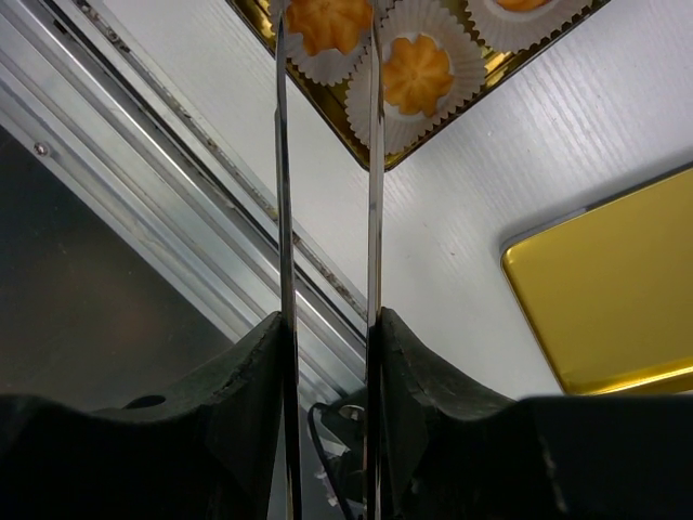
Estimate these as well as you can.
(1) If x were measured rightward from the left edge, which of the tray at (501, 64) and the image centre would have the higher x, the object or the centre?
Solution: the object
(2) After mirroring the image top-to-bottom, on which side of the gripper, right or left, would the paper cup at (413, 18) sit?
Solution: right
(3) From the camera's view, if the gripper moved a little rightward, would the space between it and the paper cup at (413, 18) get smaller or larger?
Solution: smaller
